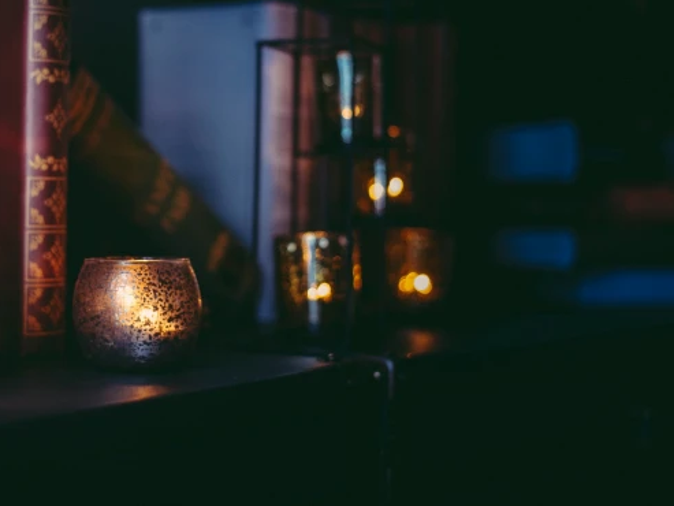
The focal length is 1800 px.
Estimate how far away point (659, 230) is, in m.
1.53
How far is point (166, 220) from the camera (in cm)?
112.5
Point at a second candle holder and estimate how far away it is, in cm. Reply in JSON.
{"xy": [137, 312], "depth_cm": 92.2}
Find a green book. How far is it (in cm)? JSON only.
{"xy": [157, 201], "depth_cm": 112.0}
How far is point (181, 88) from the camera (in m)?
1.31
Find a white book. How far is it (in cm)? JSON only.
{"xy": [226, 115], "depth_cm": 128.0}
